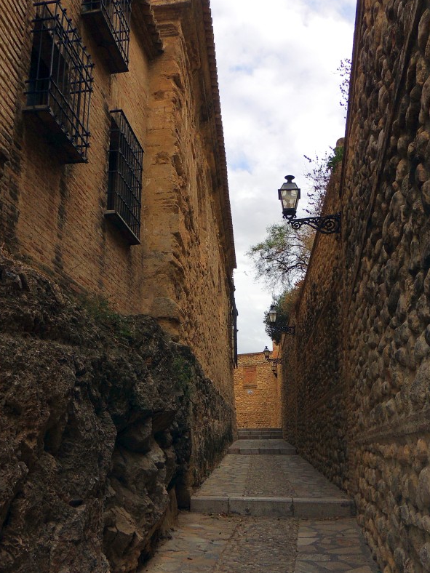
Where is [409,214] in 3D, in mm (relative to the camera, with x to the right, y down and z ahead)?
(1070, -394, 2989)

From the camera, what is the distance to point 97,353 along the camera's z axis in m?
3.76

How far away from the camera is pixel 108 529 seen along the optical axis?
11.9ft

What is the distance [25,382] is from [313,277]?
7793 mm

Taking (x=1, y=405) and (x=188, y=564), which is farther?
(x=188, y=564)

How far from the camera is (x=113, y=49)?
609 centimetres

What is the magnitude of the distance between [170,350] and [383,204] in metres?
2.91

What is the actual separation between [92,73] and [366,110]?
3016 millimetres

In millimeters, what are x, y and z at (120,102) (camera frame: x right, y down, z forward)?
(-1215, -2345, 6853)

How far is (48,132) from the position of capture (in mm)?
4617

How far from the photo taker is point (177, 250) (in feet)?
24.8

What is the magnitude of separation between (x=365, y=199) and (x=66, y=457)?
3.29 meters

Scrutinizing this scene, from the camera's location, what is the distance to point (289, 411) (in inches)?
653

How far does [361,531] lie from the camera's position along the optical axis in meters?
5.07

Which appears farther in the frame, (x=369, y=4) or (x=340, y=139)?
(x=340, y=139)

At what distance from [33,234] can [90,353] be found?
1345 millimetres

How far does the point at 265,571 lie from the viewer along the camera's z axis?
416cm

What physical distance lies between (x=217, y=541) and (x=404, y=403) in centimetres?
285

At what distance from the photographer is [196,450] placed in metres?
7.38

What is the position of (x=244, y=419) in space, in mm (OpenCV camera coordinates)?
(1778, 7994, 31327)

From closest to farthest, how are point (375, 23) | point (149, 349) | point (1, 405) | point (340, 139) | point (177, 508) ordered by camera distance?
1. point (1, 405)
2. point (375, 23)
3. point (149, 349)
4. point (177, 508)
5. point (340, 139)

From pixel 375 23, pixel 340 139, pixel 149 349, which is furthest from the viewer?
pixel 340 139

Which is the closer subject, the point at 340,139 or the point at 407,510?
the point at 407,510
